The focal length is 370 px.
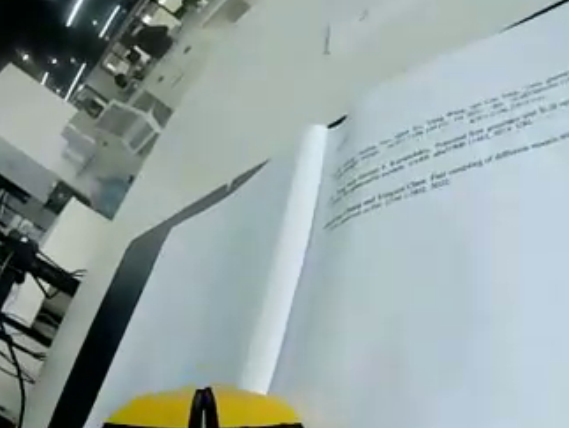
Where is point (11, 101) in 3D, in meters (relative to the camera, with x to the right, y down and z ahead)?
(-3.212, -1.450, 3.470)

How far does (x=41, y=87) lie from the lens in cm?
378.1

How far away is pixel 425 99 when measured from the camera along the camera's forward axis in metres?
0.170

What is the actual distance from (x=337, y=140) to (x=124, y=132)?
3264 mm

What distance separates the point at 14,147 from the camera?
11.000ft

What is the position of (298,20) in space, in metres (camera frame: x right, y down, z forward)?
(0.033, -0.272, 0.478)

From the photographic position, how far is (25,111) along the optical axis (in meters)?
3.546

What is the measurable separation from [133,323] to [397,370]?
0.255m

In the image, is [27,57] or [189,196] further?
[27,57]

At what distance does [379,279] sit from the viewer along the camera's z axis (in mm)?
134

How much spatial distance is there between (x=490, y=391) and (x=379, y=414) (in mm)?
36

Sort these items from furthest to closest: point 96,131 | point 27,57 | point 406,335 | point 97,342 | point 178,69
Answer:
point 27,57
point 96,131
point 178,69
point 97,342
point 406,335

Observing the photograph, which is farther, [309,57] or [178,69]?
[178,69]

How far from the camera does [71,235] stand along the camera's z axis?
66.11 inches

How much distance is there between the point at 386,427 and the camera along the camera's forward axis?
96mm

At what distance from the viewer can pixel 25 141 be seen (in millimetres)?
3449

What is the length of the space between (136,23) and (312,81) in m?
4.983

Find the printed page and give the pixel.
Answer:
(534, 291)
